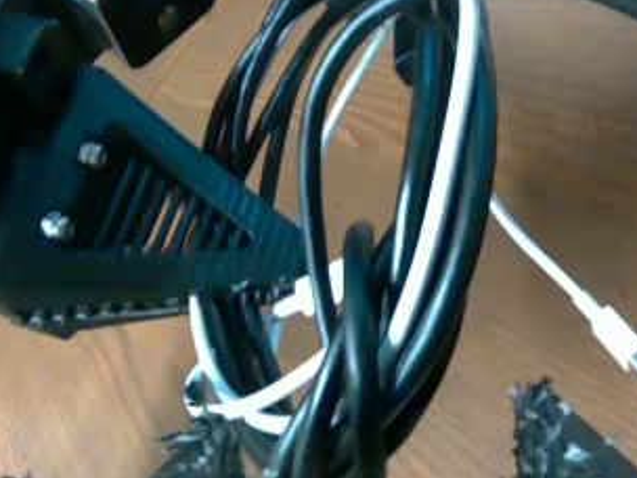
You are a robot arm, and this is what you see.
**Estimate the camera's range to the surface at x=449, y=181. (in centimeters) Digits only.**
13.6

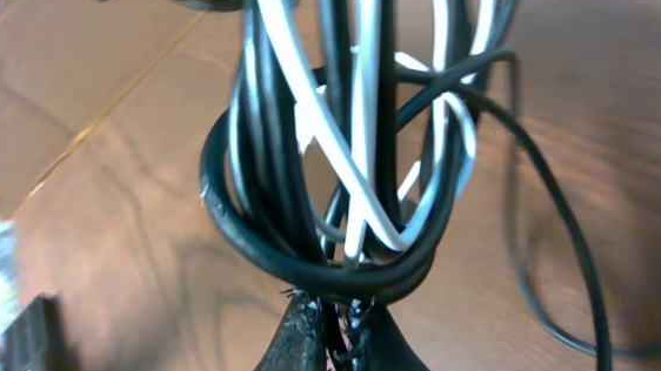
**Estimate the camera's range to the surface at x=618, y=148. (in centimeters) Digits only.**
24.3

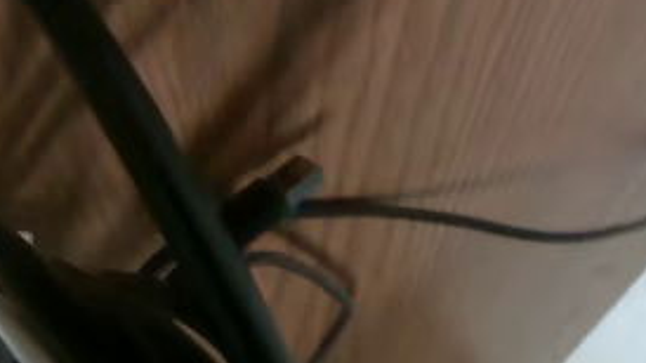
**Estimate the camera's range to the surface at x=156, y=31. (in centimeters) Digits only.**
14.8

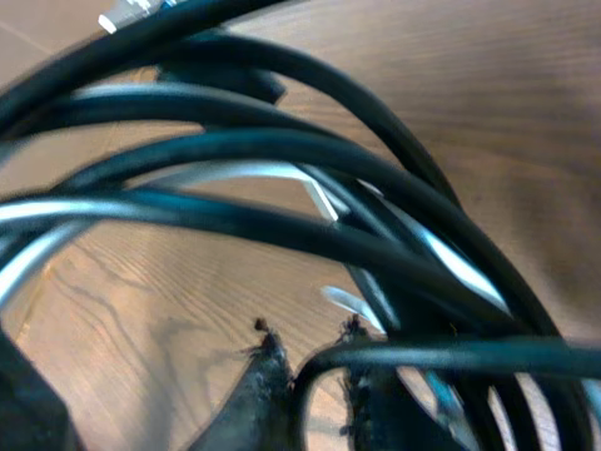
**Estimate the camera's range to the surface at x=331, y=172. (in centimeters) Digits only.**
7.5

